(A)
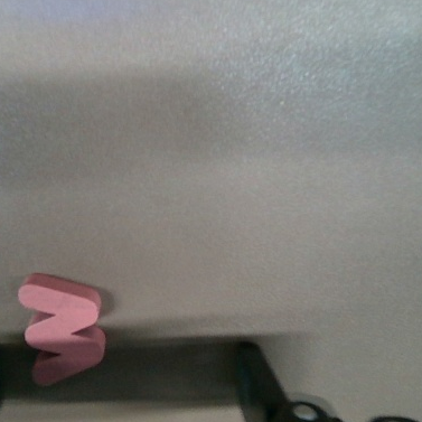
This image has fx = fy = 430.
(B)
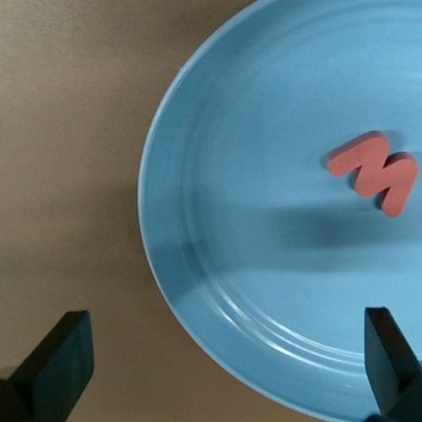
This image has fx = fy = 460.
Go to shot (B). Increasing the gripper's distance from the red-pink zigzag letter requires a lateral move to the left.
